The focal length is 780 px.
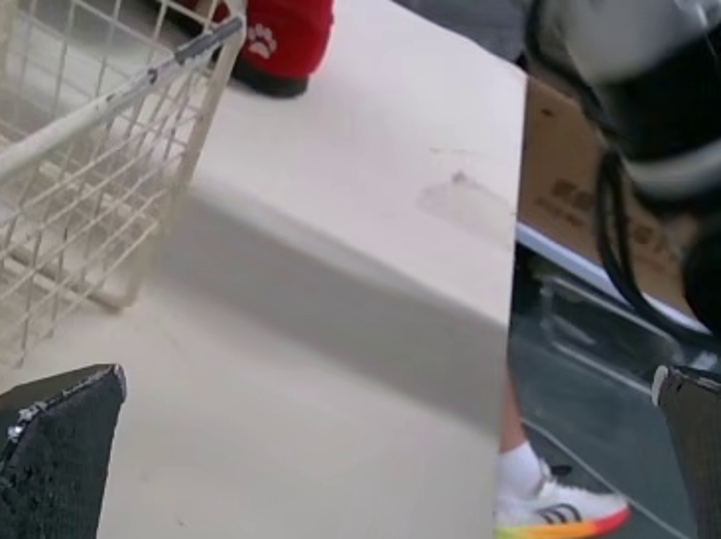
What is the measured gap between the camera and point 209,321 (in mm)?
281

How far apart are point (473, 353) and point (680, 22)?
151 mm

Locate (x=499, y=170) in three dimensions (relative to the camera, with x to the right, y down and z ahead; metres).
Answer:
(0.087, -0.063, 0.506)

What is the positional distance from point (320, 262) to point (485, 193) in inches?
6.45

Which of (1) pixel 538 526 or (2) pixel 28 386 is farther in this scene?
(1) pixel 538 526

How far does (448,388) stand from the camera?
0.313 meters

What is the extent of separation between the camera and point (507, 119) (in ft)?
1.910

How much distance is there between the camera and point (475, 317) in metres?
0.362

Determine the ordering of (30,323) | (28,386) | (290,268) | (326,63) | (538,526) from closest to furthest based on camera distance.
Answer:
1. (28,386)
2. (30,323)
3. (290,268)
4. (326,63)
5. (538,526)

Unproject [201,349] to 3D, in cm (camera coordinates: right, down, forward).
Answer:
(-5.6, 2.8, 26.8)

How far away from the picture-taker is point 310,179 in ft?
1.279

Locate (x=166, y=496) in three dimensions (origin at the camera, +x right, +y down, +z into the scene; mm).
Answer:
(-56, 65, 215)

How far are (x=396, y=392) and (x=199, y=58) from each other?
15.5cm

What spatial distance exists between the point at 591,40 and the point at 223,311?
0.158 m

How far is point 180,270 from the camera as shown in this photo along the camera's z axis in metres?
0.295

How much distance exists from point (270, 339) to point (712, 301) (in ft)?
0.539

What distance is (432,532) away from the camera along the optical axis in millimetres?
252

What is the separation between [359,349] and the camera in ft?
1.011

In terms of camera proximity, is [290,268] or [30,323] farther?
[290,268]

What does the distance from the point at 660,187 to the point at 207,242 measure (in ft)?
0.572

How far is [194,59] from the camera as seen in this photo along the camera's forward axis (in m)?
0.188

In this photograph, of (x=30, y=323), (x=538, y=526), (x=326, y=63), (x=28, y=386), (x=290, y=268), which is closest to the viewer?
(x=28, y=386)

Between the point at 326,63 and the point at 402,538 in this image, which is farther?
the point at 326,63
